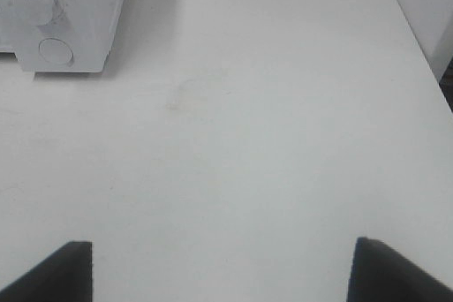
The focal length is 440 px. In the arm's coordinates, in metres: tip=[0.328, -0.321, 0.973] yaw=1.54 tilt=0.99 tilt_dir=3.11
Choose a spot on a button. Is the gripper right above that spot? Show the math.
Button: pixel (56, 50)
Going straight down, the gripper lands: below the image
Gap right in the image ~ -0.171 m
Gap up in the image ~ 0.334 m
Image right, in the arm's axes = (cos(yaw), sin(yaw)) = (cos(1.54), sin(1.54)) = (0.031, 1.000)
Image up, in the arm's axes = (-sin(yaw), cos(yaw)) = (-1.000, 0.031)
Move = gap right * image right + gap up * image up = -0.171 * (0.031, 1.000) + 0.334 * (-1.000, 0.031) = (-0.339, -0.161) m
Goal = tip + move = (0.328, -0.321) + (-0.339, -0.161) = (-0.011, -0.482) m
Length of the move = sqrt((-0.339)**2 + (-0.161)**2) = 0.375 m
Lined up (within 0.02 m)? 0.375 >= 0.02, so no
